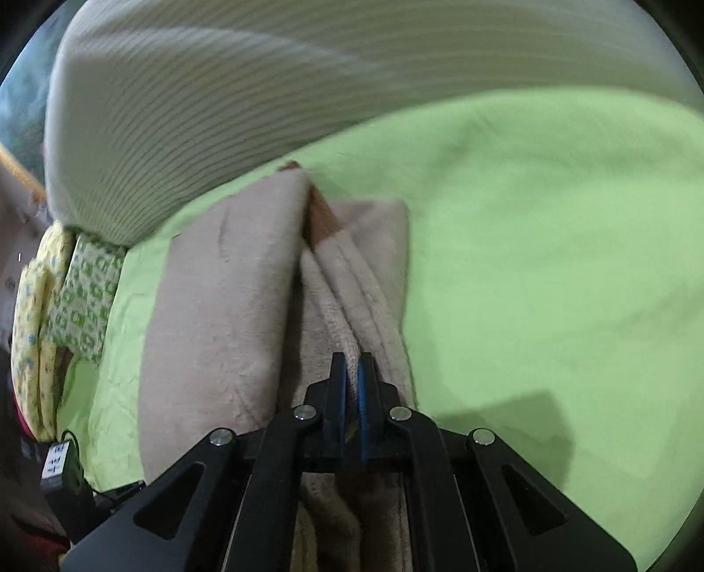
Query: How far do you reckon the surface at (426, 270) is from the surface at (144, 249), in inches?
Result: about 20.0in
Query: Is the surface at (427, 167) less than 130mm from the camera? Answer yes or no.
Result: no
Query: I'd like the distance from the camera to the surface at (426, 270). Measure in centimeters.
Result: about 16.5cm
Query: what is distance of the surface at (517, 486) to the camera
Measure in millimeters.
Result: about 51mm
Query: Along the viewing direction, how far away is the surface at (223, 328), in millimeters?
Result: about 144mm
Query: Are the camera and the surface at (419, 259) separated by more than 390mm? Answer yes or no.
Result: no
